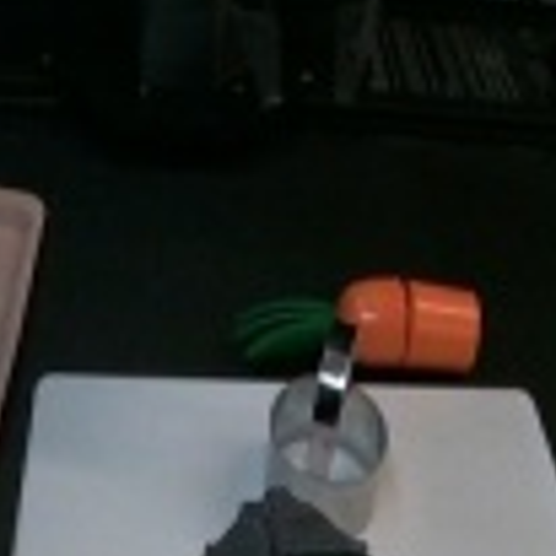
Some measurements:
<question>Kindly provide the distance between point (62, 148) and point (488, 229). Use mm. Just the number.</question>
<answer>277</answer>
<question>What's the distance from my viewpoint to point (553, 261)? Use mm. Just the number.</question>
<answer>530</answer>
<question>If I drew a straight line from point (202, 116) to point (24, 456), how long would it be? Use mm. Just the number.</question>
<answer>225</answer>
<question>So how far away from us is point (24, 456) in this picture? Use mm. Just the number.</question>
<answer>396</answer>
<question>distance point (553, 261) and point (83, 218)
Use mm. Just the number.</question>
<answer>289</answer>
<question>If I'm looking through this camera, how far away is point (83, 218)? Use mm. Just the number.</question>
<answer>513</answer>
<question>Is point (542, 89) less than 300 mm away from where the picture was taken?</question>
<answer>No.</answer>
